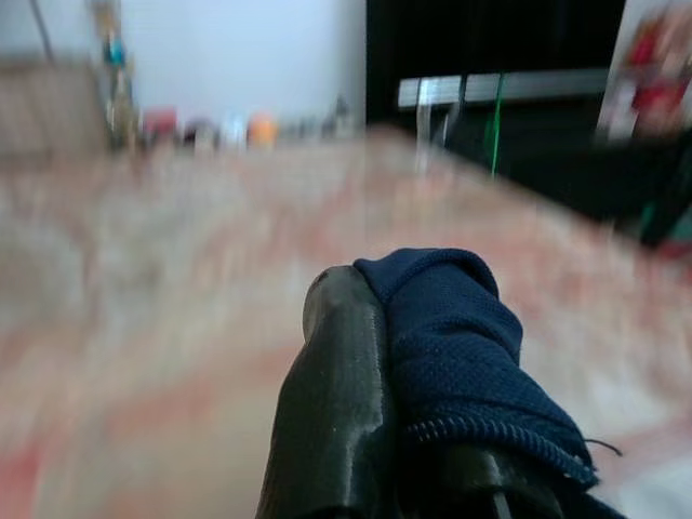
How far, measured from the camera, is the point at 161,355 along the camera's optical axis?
1.013ft

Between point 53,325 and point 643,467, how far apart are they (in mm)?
407

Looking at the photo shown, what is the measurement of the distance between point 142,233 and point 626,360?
0.475 meters

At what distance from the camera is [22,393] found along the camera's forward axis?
28.2cm

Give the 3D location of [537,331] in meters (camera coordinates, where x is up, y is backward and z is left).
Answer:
(-0.053, -0.320, -0.137)

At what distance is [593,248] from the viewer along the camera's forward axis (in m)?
0.424

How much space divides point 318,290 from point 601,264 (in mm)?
386

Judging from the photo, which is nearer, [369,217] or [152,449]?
[152,449]

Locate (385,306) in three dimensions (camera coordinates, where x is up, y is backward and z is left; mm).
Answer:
(-9, -82, -6)

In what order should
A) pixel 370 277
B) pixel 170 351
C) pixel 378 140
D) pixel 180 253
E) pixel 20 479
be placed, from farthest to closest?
pixel 378 140 > pixel 180 253 > pixel 170 351 > pixel 20 479 > pixel 370 277

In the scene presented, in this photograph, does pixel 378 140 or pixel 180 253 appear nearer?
pixel 180 253

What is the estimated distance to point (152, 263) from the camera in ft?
1.404

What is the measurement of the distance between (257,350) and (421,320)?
0.254 meters

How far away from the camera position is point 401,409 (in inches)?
2.47

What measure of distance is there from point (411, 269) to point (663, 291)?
0.361 meters

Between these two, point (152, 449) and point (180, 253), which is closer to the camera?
point (152, 449)

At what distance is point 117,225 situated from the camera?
0.517 meters

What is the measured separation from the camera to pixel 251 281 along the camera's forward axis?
0.388m

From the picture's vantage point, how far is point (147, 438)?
9.74 inches

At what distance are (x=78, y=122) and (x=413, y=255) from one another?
1.242 metres

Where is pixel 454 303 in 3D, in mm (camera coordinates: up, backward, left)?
(-8, -78, -18)

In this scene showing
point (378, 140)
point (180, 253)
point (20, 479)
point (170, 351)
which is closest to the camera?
point (20, 479)

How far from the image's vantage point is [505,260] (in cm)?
41.1
